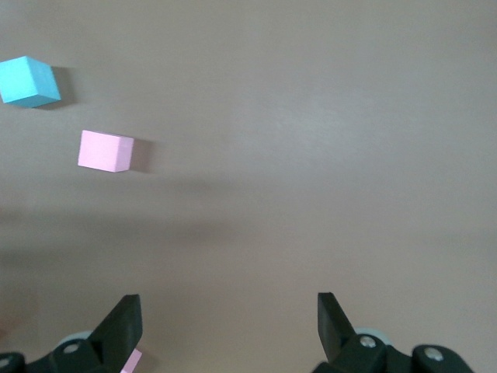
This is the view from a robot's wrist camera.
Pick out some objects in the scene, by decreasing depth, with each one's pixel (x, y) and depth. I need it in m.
- pink cube: [109, 152], 0.486 m
- blue cube: [25, 81], 0.473 m

